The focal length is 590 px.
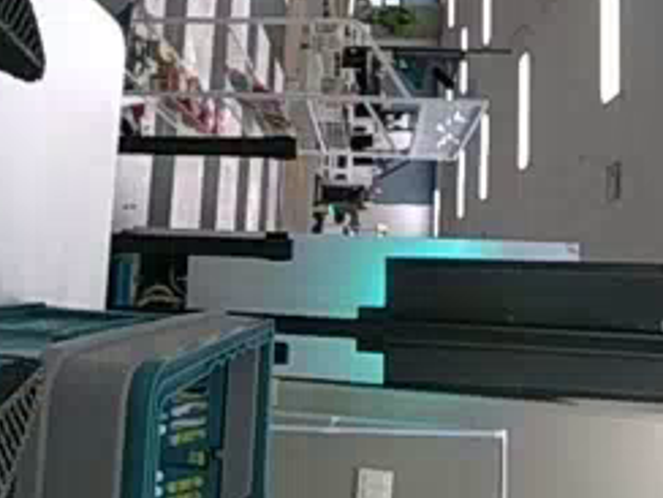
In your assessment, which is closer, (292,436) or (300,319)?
(300,319)

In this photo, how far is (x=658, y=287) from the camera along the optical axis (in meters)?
1.52

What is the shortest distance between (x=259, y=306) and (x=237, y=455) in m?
1.80

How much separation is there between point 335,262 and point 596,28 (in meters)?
3.50

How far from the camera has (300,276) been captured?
2317mm

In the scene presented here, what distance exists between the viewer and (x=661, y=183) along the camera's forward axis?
3460 millimetres

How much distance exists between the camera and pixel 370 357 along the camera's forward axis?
2.25 m

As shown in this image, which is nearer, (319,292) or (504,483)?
(504,483)

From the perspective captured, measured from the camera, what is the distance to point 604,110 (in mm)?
4274

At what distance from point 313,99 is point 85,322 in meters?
1.53

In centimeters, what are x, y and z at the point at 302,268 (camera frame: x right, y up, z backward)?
(-11.8, -7.3, -231.8)

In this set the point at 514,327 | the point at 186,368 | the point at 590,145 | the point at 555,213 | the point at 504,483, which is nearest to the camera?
the point at 186,368

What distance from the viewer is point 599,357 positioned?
4.846 feet

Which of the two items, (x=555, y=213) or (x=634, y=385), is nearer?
(x=634, y=385)

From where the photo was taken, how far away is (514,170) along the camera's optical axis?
6.09m

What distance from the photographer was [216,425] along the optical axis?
1.755 ft

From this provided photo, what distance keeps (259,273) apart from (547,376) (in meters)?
1.17

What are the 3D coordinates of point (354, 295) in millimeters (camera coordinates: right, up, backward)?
(81, -175, -2289)

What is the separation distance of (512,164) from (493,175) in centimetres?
21.2

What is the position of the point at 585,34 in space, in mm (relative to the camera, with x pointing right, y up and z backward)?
(1998, 1706, -4764)

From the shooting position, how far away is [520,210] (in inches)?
226.73

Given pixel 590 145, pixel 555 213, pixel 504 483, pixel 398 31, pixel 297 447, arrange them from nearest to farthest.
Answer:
pixel 504 483 → pixel 297 447 → pixel 590 145 → pixel 555 213 → pixel 398 31

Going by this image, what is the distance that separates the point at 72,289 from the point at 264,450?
0.28 metres
